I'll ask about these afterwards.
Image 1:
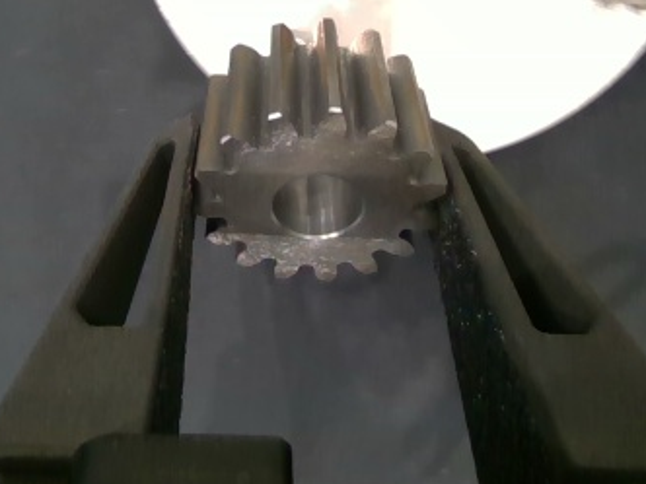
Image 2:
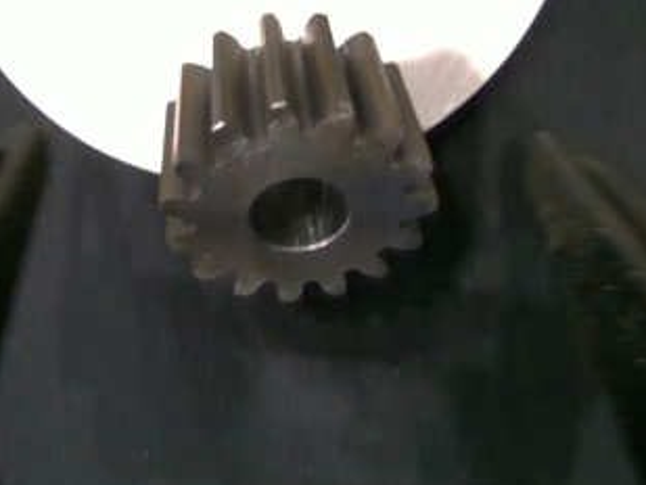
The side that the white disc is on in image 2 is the left.
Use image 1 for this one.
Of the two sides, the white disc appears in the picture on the right.
